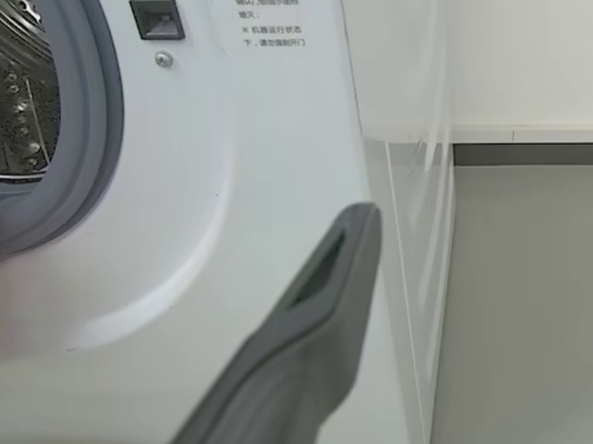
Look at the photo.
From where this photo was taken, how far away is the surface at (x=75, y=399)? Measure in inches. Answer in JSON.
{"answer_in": 22.2}
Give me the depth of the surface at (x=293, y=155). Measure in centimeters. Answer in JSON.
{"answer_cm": 36.3}
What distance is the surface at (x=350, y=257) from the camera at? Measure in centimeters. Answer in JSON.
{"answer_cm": 10.1}
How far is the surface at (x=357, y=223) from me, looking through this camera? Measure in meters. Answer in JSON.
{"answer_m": 0.107}
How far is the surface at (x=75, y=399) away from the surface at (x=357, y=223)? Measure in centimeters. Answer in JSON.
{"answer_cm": 50.5}
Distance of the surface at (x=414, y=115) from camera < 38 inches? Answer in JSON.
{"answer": true}
